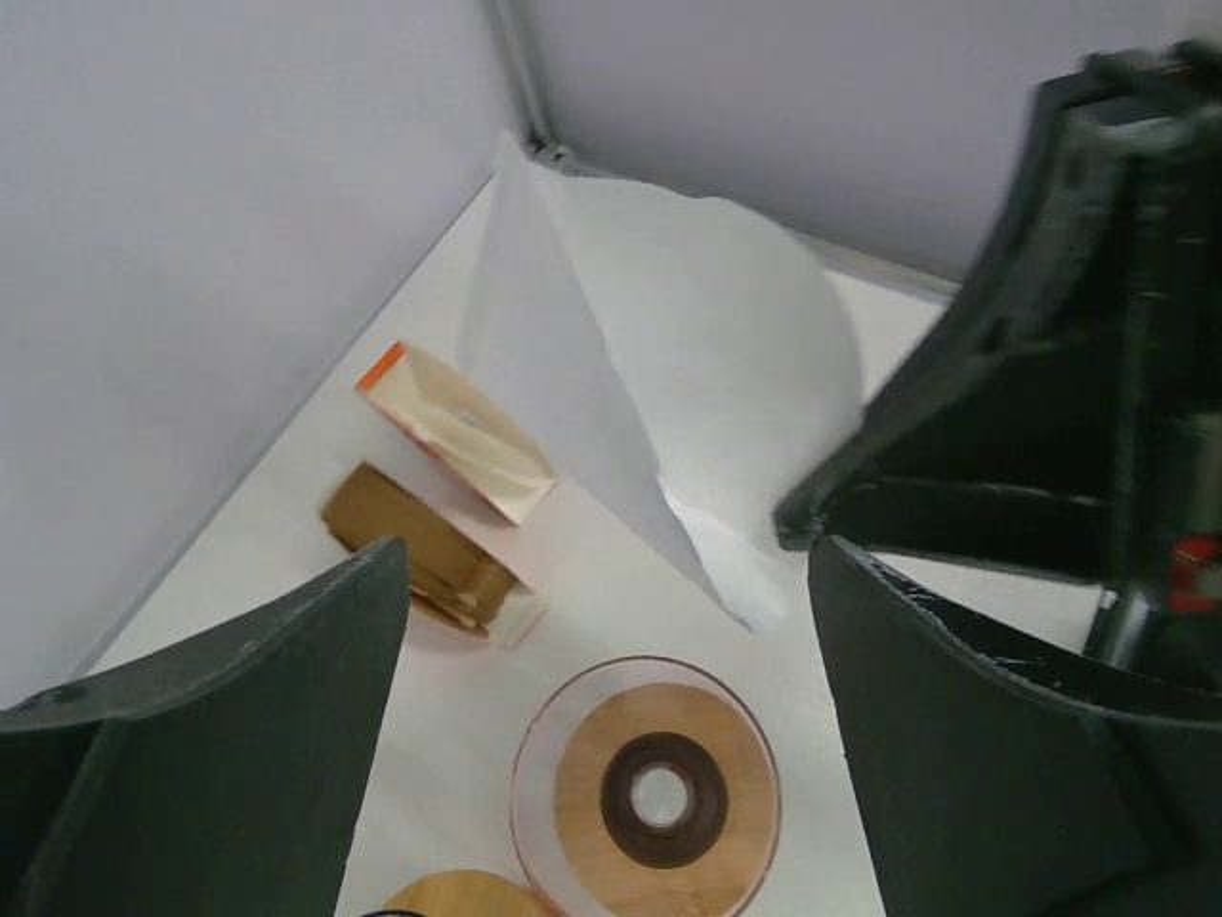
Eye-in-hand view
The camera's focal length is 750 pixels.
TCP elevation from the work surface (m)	0.44
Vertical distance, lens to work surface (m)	0.58
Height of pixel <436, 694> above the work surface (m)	0.00
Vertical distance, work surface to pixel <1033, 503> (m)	0.41
